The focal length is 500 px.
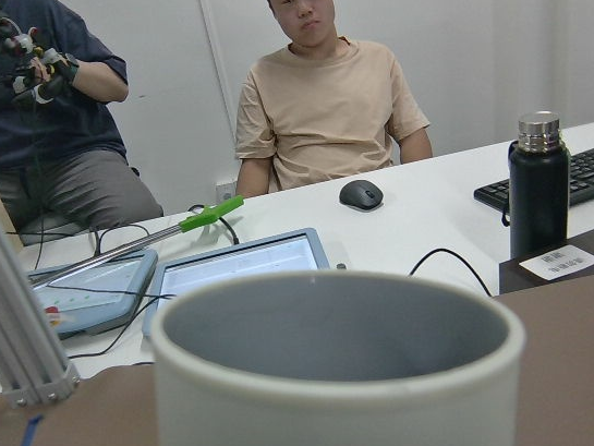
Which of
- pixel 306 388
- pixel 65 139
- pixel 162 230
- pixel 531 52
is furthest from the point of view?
pixel 531 52

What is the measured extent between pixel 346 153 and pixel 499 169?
1.468ft

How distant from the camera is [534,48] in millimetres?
2106

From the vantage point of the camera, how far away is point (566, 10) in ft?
6.540

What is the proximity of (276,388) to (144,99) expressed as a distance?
7.674 ft

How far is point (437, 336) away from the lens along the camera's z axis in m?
0.141

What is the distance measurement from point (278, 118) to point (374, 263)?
0.762 m

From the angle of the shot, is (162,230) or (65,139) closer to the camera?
(162,230)

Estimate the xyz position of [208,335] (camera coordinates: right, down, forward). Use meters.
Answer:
(-0.025, 0.031, 0.140)

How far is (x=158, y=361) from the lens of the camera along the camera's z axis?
10.2 centimetres

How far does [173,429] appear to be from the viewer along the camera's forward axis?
0.099 meters

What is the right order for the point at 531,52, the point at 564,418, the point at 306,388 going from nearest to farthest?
the point at 306,388
the point at 564,418
the point at 531,52

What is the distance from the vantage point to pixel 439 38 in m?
2.330

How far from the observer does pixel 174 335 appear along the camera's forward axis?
13.0cm

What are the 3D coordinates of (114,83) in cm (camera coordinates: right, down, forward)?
(-51.5, -39.5, 141.9)

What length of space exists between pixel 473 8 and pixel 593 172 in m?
1.636

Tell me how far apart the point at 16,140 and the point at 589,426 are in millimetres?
1426

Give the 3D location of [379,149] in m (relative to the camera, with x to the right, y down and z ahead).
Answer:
(0.232, -0.204, 1.424)

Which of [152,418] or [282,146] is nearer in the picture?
[152,418]

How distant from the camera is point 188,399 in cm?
9.5

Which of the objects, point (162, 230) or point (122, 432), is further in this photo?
point (162, 230)

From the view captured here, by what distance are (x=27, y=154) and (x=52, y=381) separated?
1047 mm

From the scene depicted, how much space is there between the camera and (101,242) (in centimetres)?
109.9
